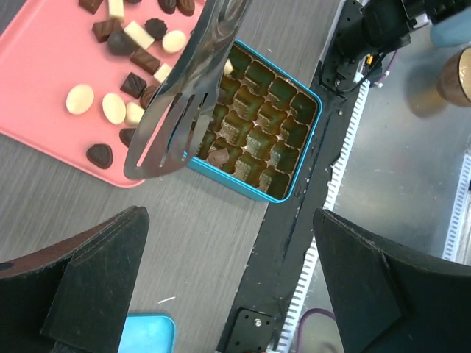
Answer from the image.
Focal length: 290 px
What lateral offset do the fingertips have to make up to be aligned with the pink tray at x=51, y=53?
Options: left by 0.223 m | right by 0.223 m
left by 0.223 m
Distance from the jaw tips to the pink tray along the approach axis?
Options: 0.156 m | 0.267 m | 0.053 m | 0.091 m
0.267 m
